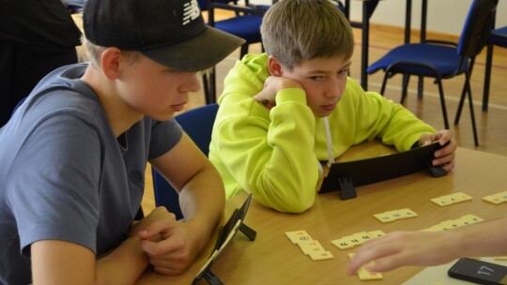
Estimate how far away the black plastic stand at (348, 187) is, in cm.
181.8
